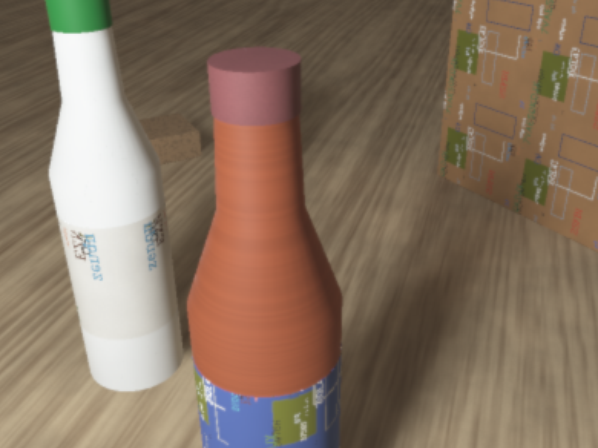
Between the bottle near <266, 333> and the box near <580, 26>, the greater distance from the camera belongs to the box.
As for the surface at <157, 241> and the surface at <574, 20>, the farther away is the surface at <574, 20>.
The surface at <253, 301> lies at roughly 23 cm from the camera.
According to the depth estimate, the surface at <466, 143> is 63 cm from the camera.
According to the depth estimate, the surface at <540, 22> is 53 cm from the camera.
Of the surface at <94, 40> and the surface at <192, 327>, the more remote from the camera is the surface at <94, 40>.
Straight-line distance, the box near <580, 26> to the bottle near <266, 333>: 40 cm.
